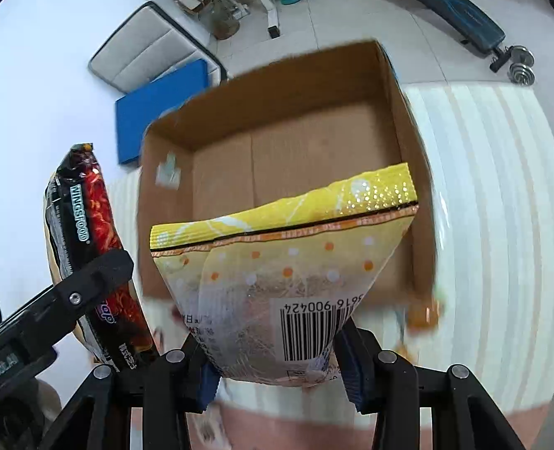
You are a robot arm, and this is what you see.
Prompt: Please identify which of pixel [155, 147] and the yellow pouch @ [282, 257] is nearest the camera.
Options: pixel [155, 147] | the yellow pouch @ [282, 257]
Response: the yellow pouch @ [282, 257]

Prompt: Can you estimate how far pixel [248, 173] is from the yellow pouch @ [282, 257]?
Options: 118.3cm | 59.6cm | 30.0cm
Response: 30.0cm

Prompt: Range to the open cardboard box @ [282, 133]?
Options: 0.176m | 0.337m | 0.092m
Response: 0.337m

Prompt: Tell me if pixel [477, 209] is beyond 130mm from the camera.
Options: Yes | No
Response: Yes

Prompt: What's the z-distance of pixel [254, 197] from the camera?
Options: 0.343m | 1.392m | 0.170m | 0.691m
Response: 0.343m

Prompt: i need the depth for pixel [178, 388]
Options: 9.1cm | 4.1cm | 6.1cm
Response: 6.1cm

